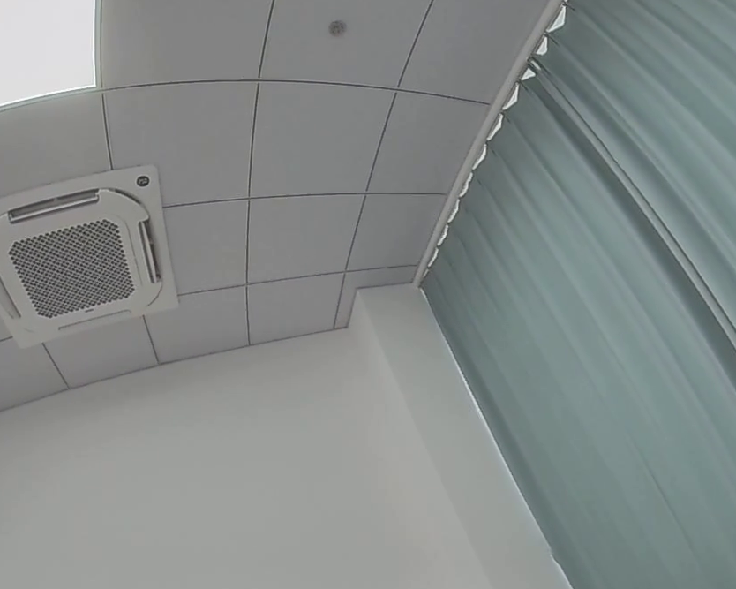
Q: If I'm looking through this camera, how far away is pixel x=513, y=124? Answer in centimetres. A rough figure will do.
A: Roughly 231 cm from the viewpoint.
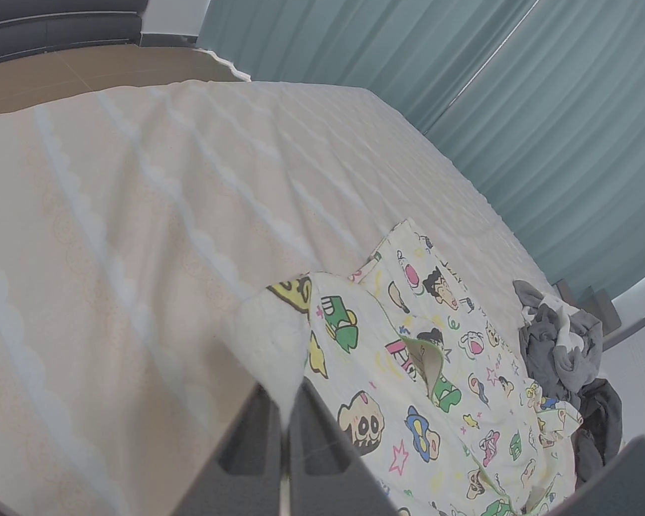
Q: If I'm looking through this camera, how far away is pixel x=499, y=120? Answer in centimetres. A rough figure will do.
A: Roughly 106 cm from the viewpoint.
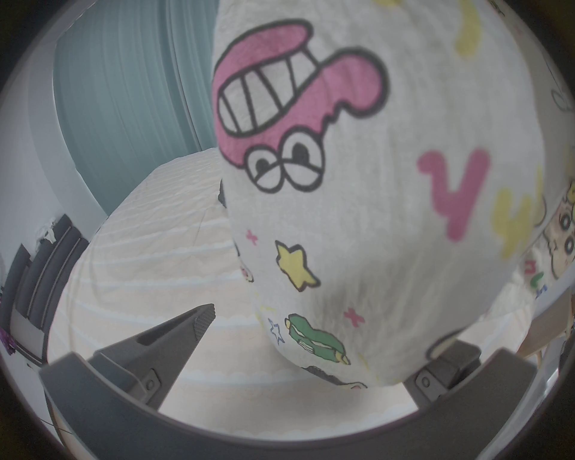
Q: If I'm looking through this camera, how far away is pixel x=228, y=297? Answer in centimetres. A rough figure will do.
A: Roughly 22 cm from the viewpoint.
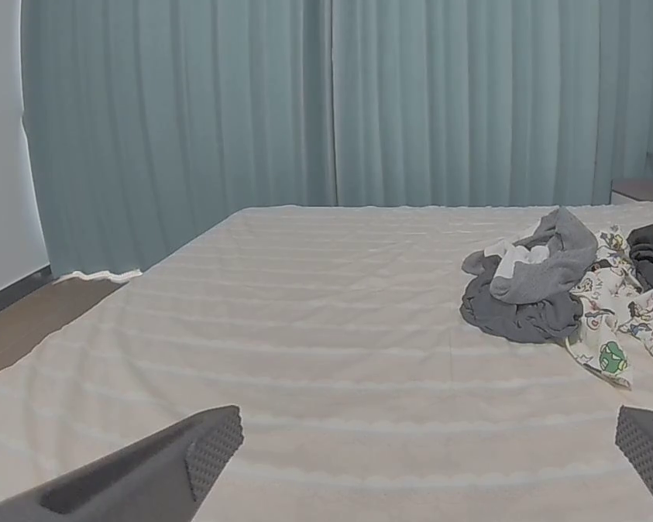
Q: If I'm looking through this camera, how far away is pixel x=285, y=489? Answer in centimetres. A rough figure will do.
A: Roughly 38 cm from the viewpoint.
